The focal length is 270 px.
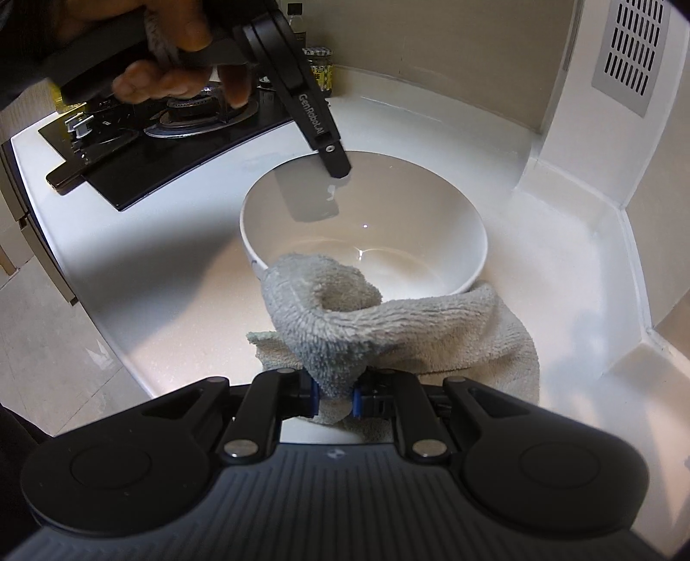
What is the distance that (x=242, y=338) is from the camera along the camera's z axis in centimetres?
20.2

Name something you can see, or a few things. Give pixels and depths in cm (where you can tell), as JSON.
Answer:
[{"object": "glossy white ceramic bowl", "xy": [367, 225]}, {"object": "fluffy grey terry cloth", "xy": [345, 319], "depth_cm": 10.0}]

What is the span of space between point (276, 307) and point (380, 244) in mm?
169

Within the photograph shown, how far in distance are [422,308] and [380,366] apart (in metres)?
0.029

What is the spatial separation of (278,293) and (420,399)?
0.221 ft

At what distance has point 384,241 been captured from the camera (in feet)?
0.847

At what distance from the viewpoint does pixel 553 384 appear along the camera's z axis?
199 mm

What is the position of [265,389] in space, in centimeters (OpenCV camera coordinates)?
(-2.5, 3.6, 8.5)

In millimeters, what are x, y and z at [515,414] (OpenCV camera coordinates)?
(53, 40, 65)

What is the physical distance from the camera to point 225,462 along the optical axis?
5.0 cm

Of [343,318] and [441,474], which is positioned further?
[343,318]

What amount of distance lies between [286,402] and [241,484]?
0.051m

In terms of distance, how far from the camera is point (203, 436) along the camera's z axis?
6.1 centimetres

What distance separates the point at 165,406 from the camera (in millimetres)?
68

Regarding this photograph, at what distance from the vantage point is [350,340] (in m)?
0.096

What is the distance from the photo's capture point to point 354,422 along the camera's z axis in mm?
166

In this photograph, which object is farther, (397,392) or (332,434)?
(332,434)
